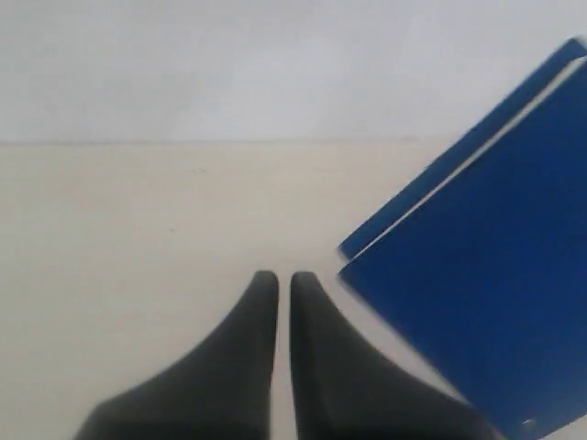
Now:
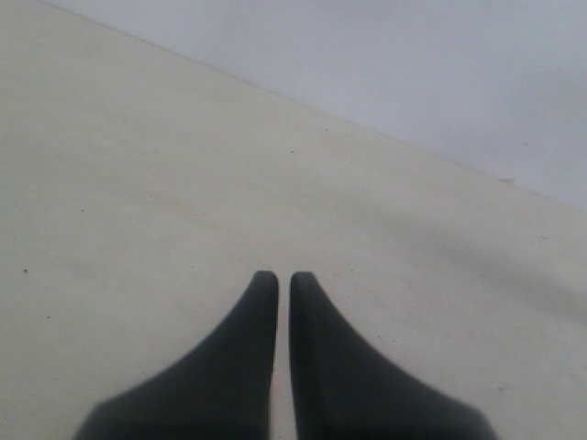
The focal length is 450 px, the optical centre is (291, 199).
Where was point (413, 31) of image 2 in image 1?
[252, 46]
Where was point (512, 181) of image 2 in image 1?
[410, 145]
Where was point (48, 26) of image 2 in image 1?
out of view
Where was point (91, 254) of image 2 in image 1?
out of view
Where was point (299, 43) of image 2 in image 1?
[130, 96]
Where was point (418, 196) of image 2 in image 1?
[321, 221]
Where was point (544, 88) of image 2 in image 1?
[411, 56]
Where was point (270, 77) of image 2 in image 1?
[115, 138]
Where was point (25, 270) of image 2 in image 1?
out of view
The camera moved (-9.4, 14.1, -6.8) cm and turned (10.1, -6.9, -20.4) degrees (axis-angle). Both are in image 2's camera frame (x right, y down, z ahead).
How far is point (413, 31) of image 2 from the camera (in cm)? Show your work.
Match in image 1: (252, 46)
Lens distortion: small
Without the rotation = (252, 46) rotated by (-10.1, 6.9, 20.4) degrees = (346, 134)
Shift in y = 134 − 31 = 103 px
Pixels from centre = 134 − 199 = -65 px
Depth = (focal length × move down − pixels from centre × move ahead) ÷ shift = (450 × 14.1 − (-65) × (-6.8)) ÷ 103 = (6345 − 442) ÷ 103 = 5903 ÷ 103 = 57.3 cm
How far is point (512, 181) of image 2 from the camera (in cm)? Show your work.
Match in image 1: (410, 145)
Lens distortion: small
Without the rotation = (410, 145) rotated by (-10.1, 6.9, 20.4) degrees = (467, 279)
Shift in y = 279 − 181 = 98 px
Pixels from centre = 279 − 199 = 80 px
Depth = (focal length × move down − pixels from centre × move ahead) ÷ shift = (450 × 14.1 − 80 × (-6.8)) ÷ 98 = (6345 − (-544)) ÷ 98 = 6889 ÷ 98 = 70.3 cm
